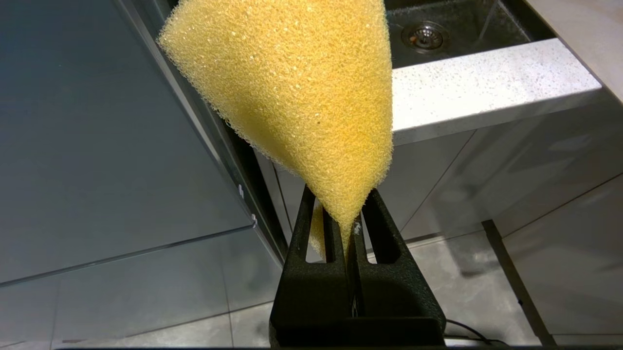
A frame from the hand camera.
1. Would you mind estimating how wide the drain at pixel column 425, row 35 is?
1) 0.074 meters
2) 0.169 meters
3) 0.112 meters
3
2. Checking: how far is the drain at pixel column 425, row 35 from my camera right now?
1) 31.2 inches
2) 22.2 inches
1
